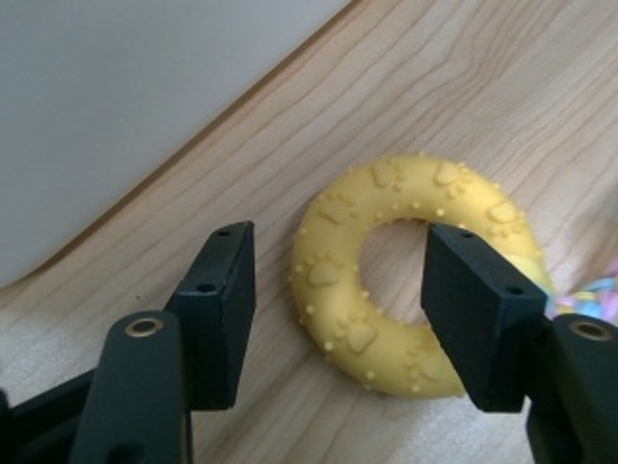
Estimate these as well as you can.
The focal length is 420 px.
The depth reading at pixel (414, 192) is 10.8 cm.
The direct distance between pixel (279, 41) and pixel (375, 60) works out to 4.3 cm.
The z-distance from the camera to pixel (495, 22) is 16.9 cm.
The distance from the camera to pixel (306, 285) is 11.5 cm.
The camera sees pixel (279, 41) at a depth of 13.5 cm.
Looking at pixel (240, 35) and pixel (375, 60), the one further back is pixel (375, 60).
